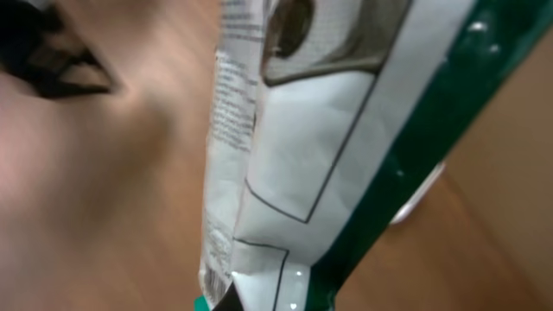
Point (x=528, y=197) is how far from the camera? 37.9 centimeters
What's the camera depth reading for point (x=497, y=243)? 46.7 centimeters
What depth does the camera see point (x=146, y=153) at? 38.2 centimeters
Depth to point (x=174, y=242), please. 36.3 centimeters
Can you tell how far point (x=444, y=267) is from the camera? 43.6 centimeters
